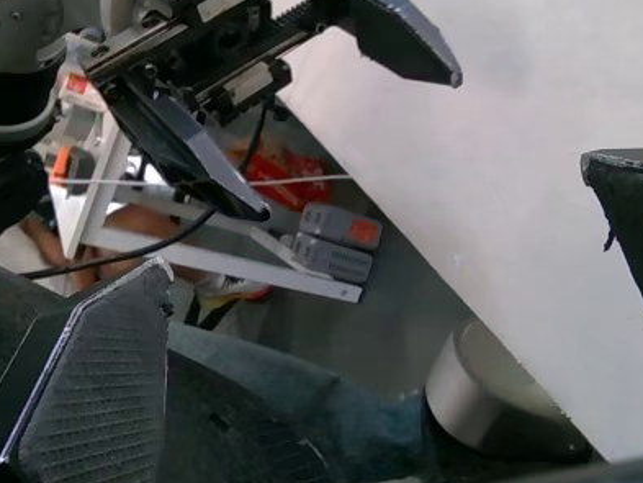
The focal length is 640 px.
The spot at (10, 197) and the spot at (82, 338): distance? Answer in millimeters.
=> 320 mm
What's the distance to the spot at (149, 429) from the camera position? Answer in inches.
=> 3.6 in
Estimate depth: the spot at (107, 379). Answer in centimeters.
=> 8.6 cm
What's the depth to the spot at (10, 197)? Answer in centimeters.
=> 36.5 cm
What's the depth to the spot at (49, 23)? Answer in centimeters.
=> 28.4 cm
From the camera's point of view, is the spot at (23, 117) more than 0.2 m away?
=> yes
